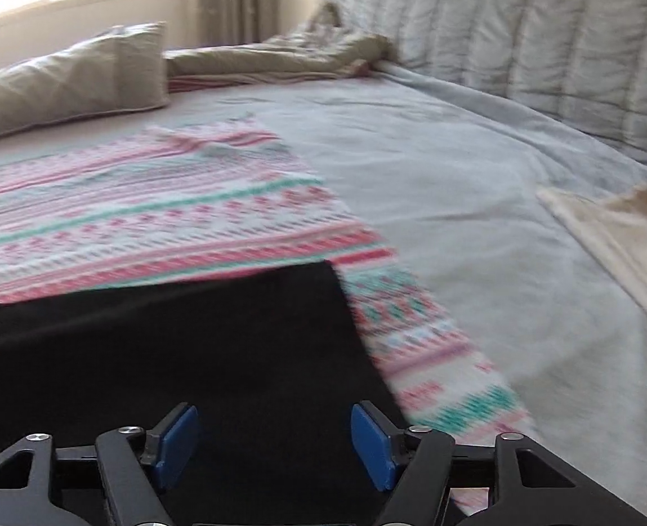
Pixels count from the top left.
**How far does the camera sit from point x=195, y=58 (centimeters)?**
98 cm

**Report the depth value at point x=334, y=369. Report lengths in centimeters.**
22 cm

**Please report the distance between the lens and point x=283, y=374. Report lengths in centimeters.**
21 cm

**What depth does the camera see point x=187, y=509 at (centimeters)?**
14 cm

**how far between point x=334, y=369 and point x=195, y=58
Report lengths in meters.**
1.02 m

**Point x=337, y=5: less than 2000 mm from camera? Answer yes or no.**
Yes

